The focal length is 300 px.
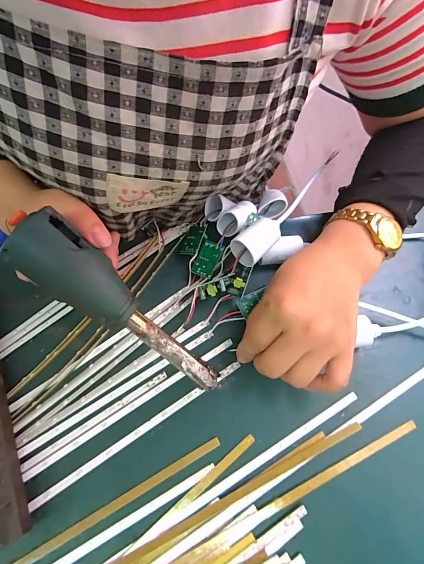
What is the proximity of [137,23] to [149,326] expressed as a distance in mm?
183

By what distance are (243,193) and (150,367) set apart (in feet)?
0.664

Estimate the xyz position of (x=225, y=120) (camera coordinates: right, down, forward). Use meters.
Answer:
(0.009, -0.108, 0.194)

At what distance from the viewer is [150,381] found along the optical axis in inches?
10.73

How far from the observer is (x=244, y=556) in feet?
0.748

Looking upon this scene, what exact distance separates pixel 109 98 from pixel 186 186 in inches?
3.07

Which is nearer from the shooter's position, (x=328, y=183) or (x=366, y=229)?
(x=366, y=229)

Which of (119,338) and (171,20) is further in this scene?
(119,338)

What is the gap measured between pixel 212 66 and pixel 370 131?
0.855ft

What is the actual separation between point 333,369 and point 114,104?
0.775 ft

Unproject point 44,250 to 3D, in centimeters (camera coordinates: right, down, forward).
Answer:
(-9.9, -1.9, 17.7)

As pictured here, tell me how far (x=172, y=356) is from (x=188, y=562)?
0.141m

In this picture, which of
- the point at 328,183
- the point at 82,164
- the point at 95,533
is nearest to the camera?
the point at 82,164

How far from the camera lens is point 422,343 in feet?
0.958

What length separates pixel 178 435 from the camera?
0.849 feet

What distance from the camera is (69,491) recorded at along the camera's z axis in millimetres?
244

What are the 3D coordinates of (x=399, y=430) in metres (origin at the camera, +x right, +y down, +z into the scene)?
(0.151, 0.119, 0.259)

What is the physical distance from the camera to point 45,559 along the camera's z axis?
8.98 inches

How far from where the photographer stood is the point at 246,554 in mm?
228

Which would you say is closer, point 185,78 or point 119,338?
point 185,78

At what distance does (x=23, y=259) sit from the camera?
0.175m

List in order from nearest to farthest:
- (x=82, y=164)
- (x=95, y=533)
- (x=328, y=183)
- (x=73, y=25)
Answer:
(x=73, y=25)
(x=82, y=164)
(x=95, y=533)
(x=328, y=183)

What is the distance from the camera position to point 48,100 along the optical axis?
178 millimetres
